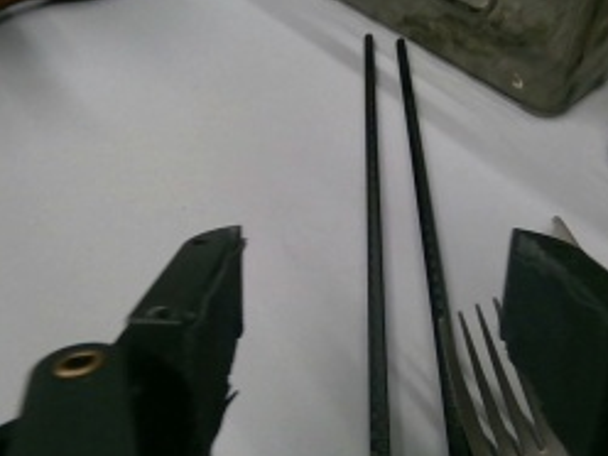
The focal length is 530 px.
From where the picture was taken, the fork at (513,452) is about 13.4 centimetres away.
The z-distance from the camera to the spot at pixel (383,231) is 18.3 centimetres.
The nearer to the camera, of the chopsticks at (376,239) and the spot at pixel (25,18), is the chopsticks at (376,239).
